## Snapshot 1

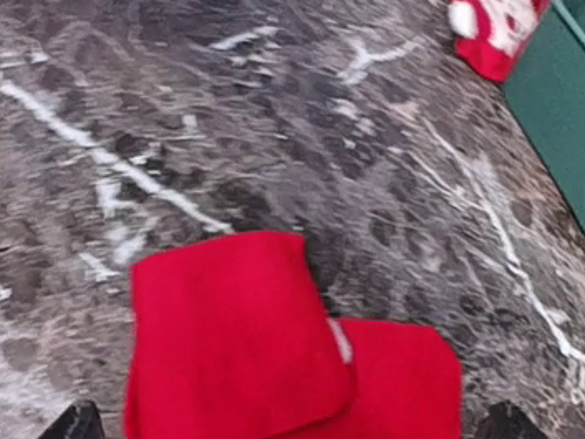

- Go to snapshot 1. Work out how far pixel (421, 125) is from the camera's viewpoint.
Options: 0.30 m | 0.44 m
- 0.30 m
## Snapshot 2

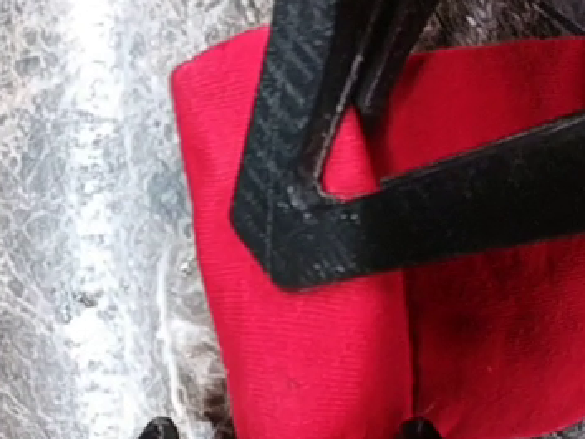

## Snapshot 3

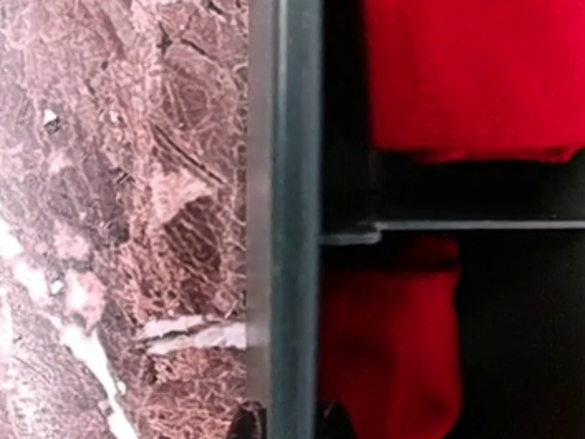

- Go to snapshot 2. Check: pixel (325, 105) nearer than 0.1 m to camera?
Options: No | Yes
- Yes
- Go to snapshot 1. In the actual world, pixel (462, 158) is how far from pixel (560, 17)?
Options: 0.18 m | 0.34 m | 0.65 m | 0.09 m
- 0.09 m
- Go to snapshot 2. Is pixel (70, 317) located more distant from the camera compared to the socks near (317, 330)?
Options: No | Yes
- Yes
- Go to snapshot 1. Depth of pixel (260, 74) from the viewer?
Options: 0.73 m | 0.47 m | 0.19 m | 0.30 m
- 0.30 m
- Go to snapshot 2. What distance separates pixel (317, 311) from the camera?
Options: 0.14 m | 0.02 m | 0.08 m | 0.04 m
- 0.08 m
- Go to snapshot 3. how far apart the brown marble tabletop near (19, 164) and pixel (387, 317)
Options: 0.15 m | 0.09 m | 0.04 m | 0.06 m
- 0.09 m
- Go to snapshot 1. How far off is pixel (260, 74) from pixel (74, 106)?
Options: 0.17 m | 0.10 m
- 0.10 m
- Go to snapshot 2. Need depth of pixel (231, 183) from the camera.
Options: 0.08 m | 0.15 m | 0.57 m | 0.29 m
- 0.08 m
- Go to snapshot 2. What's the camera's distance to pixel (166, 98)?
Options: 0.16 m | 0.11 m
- 0.11 m
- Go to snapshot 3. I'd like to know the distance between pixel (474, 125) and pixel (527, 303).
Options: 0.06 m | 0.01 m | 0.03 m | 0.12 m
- 0.06 m
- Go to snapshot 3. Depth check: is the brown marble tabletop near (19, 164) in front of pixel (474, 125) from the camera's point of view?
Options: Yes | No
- No
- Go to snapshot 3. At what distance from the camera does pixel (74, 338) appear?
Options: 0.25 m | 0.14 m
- 0.14 m
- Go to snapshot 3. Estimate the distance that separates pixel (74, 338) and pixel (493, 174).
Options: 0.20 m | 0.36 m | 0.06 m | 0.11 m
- 0.11 m
